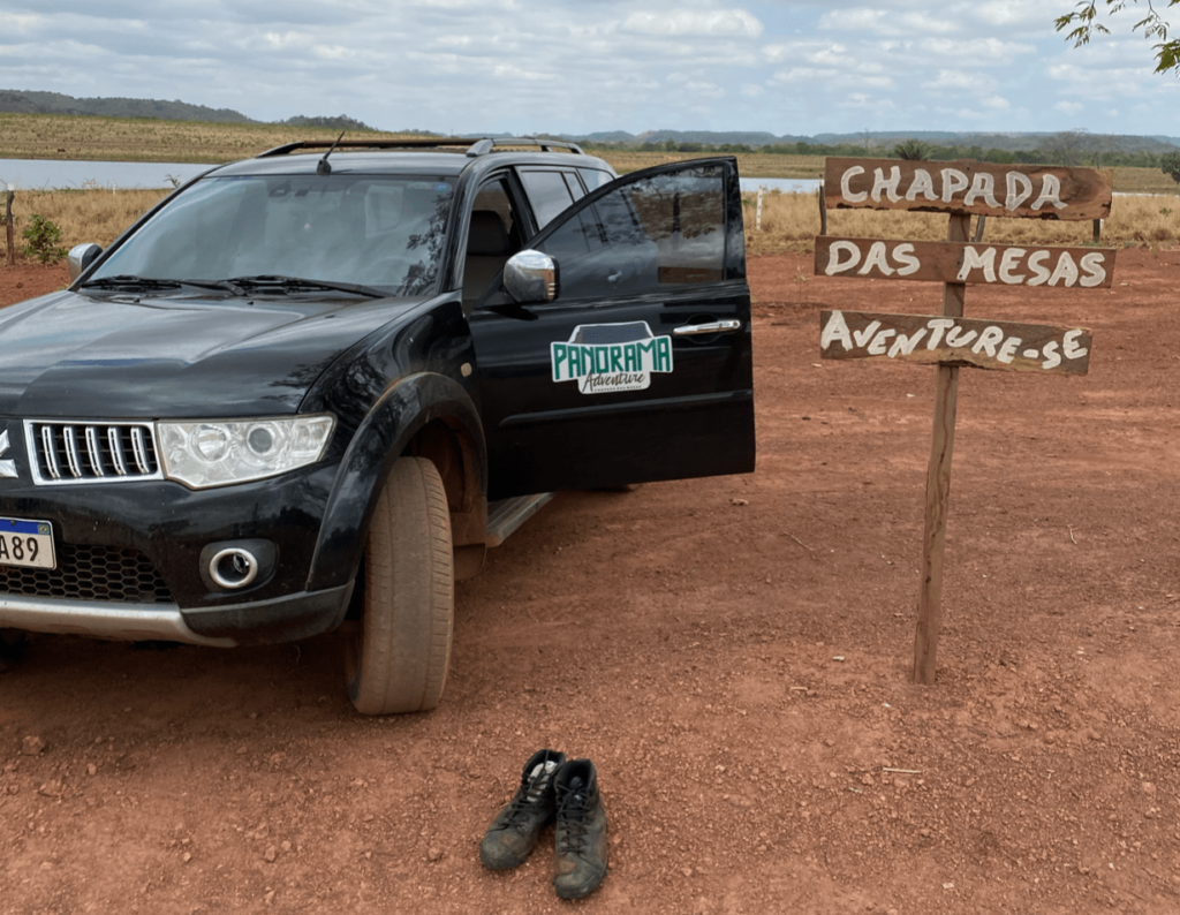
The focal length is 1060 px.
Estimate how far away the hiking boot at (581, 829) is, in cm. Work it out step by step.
Edges: (581, 759), (580, 898)
True span ≈ 36.4 cm
Span in the image = √((581 − 580)² + (898 − 759)²) = 139 px
Depth = focal length × true span / span in the image = 1060 × 36.4 / 139 = 277.6 cm
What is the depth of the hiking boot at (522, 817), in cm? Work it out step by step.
Edges: (561, 752), (492, 869)
True span ≈ 36.6 cm
Span in the image = √((561 − 492)² + (869 − 752)²) = 136 px
Depth = focal length × true span / span in the image = 1060 × 36.6 / 136 = 285.3 cm
